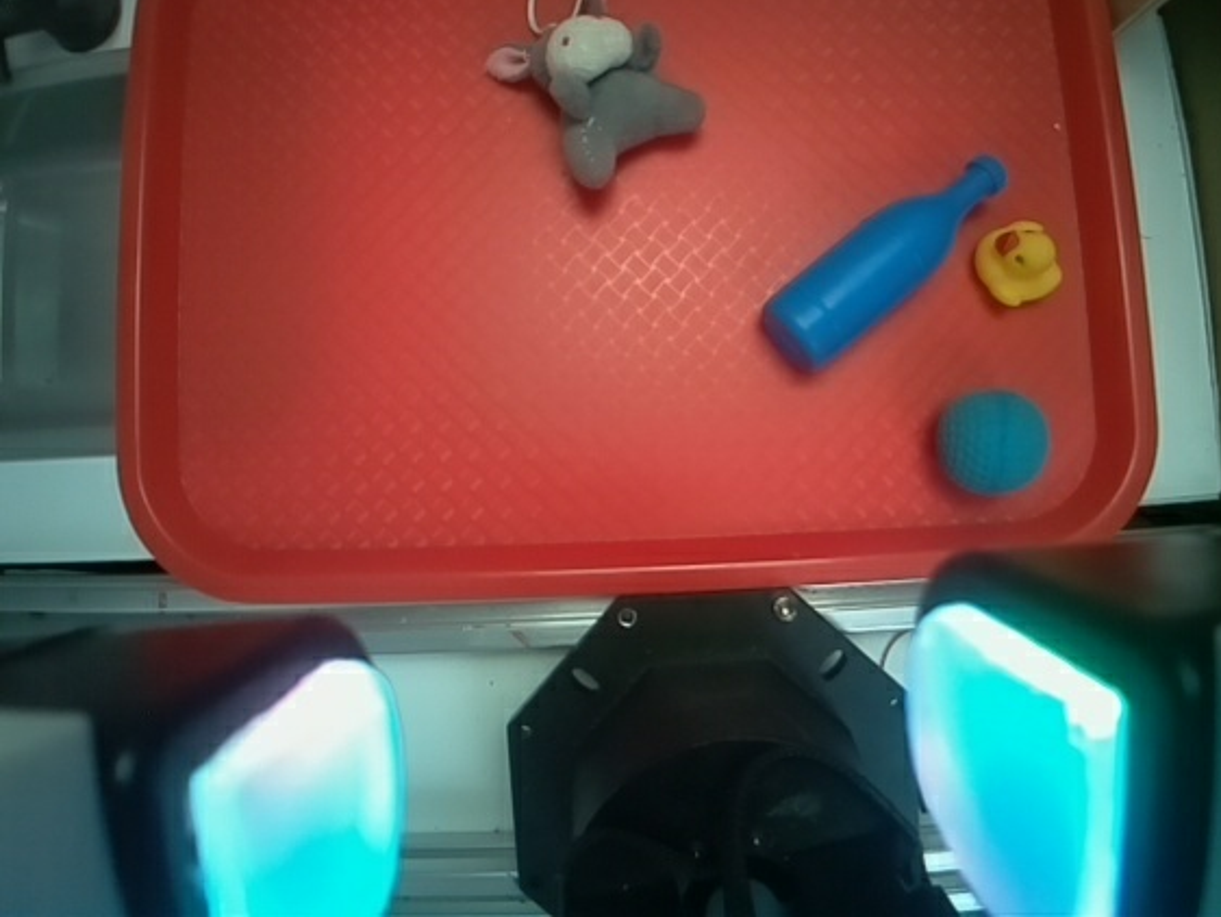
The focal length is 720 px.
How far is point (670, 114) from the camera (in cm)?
28.3
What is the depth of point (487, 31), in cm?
29.8
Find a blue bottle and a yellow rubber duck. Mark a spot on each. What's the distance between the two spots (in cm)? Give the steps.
Blue bottle: at (891, 255), depth ≈ 27.2 cm
Yellow rubber duck: at (1015, 255), depth ≈ 27.0 cm
Difference across the image ≈ 4.8 cm
Depth difference = 27.2 − 27.0 = 0.2 cm
Total distance = √(difference across the image² + depth difference²) = √(4.8² + 0.2²) = 4.8 cm
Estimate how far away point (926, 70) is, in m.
0.299
